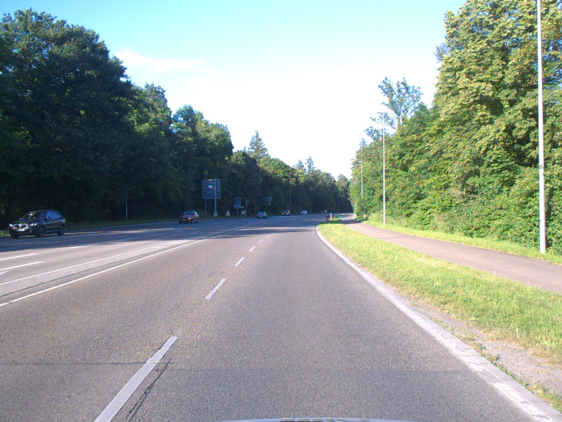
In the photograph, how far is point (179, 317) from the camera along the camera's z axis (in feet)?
26.8

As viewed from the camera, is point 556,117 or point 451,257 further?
point 451,257

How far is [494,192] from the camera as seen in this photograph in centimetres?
2623

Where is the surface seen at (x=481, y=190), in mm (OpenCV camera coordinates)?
(9474, -915, 26559)

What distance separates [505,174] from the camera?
1038 inches

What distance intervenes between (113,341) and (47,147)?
43279 mm

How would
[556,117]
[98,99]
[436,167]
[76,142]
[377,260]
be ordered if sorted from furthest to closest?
[98,99], [76,142], [436,167], [377,260], [556,117]

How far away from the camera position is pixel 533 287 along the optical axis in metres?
10.8

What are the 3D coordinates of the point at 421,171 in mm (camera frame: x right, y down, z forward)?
(11628, -3072, 46558)

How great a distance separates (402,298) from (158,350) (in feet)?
17.1

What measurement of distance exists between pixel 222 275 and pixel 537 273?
7.73 meters

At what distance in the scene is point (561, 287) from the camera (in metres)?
11.6

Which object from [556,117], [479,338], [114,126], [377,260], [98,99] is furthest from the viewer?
[114,126]

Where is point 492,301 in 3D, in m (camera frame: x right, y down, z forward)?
(3.66, 1.49, 9.72)

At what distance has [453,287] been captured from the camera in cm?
1151

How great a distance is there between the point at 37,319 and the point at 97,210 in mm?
62834

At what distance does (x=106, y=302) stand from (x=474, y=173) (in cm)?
2543

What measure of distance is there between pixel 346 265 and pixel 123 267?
244 inches

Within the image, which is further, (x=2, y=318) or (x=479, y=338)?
(x=2, y=318)

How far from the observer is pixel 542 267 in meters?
14.9

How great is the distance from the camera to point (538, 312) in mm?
8320

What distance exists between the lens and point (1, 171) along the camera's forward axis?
216ft

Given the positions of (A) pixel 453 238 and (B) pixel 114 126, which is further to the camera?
(B) pixel 114 126
